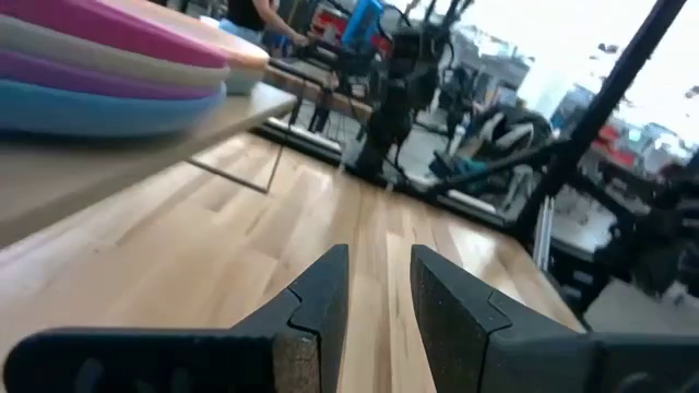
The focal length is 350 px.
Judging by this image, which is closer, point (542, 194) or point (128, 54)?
point (128, 54)

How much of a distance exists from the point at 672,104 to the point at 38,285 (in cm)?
563.0

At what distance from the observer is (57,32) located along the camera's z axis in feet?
0.393

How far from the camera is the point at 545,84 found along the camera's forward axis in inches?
167.20

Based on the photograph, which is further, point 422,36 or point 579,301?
point 579,301

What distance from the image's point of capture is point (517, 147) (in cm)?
238.4

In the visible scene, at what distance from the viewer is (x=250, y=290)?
33.4cm

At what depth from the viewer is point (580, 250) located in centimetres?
81.8

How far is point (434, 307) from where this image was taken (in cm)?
8.3

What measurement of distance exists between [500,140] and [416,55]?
6.995 ft

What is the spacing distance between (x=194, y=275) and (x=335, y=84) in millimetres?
1590

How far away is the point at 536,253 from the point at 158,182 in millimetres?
679

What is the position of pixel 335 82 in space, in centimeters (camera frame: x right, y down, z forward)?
(-8.2, -60.5, 182.2)

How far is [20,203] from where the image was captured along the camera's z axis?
11.6 cm

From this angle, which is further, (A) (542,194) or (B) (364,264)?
(A) (542,194)

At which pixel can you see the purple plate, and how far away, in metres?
[109,84], 0.143 metres

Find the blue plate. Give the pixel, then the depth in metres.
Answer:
(109, 112), 0.151 metres

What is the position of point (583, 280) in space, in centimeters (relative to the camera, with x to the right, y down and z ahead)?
(52.2, 18.1, 78.9)

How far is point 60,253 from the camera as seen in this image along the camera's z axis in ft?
0.938
